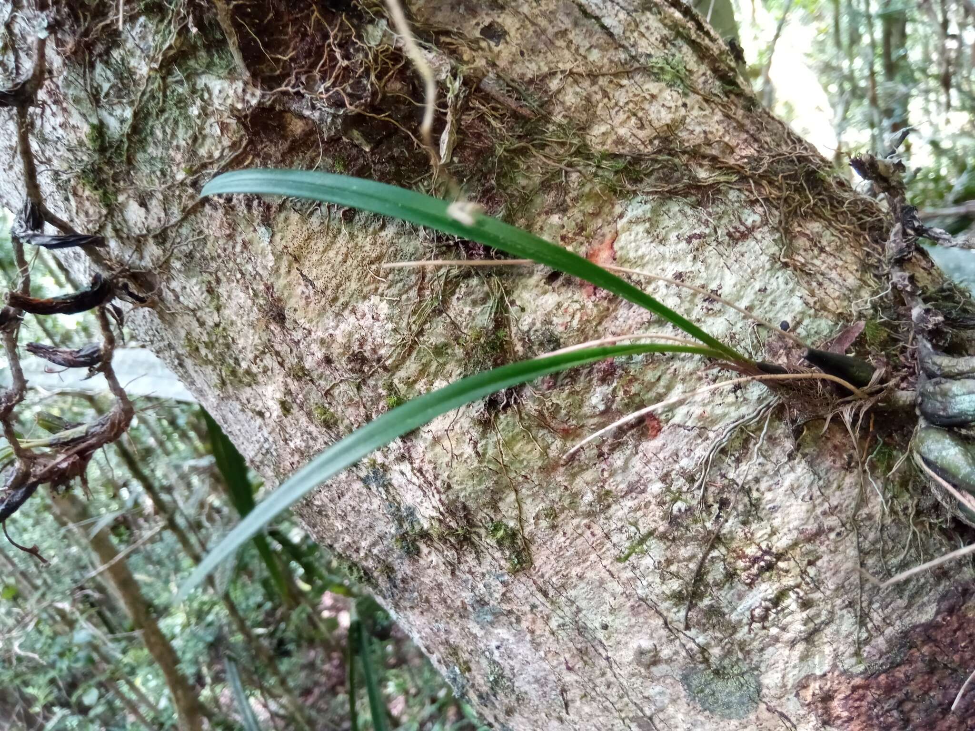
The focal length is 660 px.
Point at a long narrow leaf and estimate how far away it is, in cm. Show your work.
Location: (399, 429)
Endpoints: (176, 597), (715, 351)
Size in pixels = √((715 - 176)² + (597 - 351)²) = 592 px
True size ≈ 17.0 cm
Distance from the camera = focal length · true size / size in pixels = 660 · 17.0 / 592 = 19.0 cm
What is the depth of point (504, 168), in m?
0.280
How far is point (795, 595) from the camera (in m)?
0.259
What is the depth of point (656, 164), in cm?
28.0
